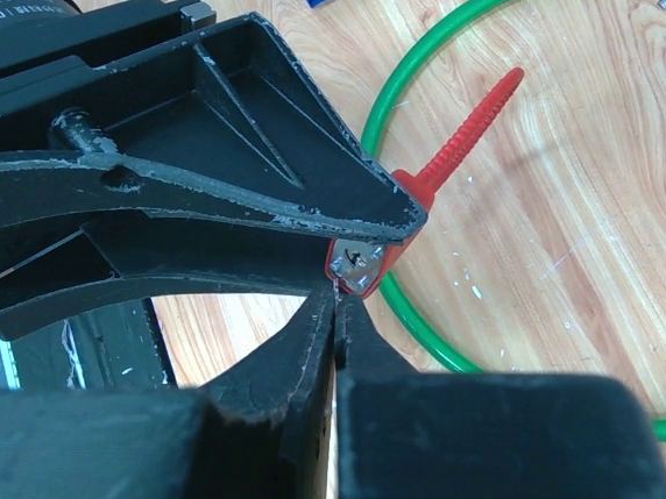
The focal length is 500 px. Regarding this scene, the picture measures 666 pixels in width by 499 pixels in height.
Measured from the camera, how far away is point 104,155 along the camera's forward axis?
11.5 centimetres

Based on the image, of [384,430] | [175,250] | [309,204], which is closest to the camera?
[384,430]

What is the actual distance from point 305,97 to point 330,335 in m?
0.076

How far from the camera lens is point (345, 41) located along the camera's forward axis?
34.4 cm

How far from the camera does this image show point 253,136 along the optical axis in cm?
13.9

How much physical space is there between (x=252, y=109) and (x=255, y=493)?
11.7 cm

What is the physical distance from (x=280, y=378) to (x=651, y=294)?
0.265 m

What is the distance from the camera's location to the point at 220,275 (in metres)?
0.164

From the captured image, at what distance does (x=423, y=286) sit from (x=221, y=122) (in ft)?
0.646

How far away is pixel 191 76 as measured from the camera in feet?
0.464

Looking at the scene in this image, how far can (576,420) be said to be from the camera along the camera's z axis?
0.032 metres

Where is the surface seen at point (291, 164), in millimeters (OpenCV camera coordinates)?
(-12, -24, 142)

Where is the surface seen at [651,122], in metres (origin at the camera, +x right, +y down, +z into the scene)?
(0.187, -0.074, 0.281)

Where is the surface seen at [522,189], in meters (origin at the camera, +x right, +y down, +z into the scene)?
(0.115, -0.037, 0.298)

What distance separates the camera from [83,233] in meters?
0.161

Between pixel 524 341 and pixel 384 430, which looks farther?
pixel 524 341

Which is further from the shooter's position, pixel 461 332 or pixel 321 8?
pixel 321 8

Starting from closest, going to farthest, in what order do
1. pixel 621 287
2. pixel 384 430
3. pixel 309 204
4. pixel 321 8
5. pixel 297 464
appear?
pixel 384 430, pixel 297 464, pixel 309 204, pixel 621 287, pixel 321 8

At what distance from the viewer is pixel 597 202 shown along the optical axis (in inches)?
11.22

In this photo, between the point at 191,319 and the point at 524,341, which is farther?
the point at 191,319

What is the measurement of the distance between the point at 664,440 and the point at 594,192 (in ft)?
0.458

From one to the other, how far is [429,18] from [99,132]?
27.3 centimetres

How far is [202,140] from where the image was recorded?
140mm
